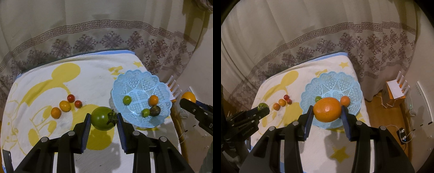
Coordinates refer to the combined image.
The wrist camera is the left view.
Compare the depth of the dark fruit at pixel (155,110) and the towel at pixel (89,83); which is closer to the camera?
the dark fruit
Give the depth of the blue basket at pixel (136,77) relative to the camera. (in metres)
approx. 0.345 m
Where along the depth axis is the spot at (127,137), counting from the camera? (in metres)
approx. 0.072 m
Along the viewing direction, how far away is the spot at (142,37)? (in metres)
approx. 0.499 m
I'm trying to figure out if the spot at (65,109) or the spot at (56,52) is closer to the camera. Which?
the spot at (65,109)
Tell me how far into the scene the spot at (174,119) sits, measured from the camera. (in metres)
approx. 0.906 m
